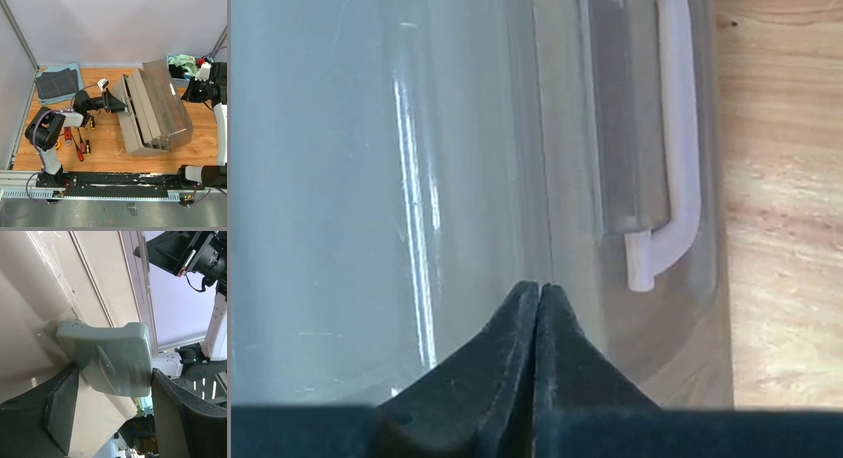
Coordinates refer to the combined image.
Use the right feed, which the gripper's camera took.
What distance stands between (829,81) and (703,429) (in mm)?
388

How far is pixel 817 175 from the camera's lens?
0.380 meters

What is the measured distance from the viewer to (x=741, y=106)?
38.8cm

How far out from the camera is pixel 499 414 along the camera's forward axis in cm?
7.7

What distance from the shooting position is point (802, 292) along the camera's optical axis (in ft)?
1.286

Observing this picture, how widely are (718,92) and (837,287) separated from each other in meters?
0.140

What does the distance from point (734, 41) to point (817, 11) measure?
0.163 ft

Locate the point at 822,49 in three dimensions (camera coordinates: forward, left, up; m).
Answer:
(0.370, -0.169, 0.106)

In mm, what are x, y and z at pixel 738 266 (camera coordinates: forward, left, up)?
(401, -127, -23)

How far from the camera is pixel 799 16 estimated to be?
37.1cm

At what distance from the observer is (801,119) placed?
0.379 metres

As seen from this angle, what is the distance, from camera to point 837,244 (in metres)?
0.382

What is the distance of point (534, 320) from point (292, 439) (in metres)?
0.086

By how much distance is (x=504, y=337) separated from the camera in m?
0.108
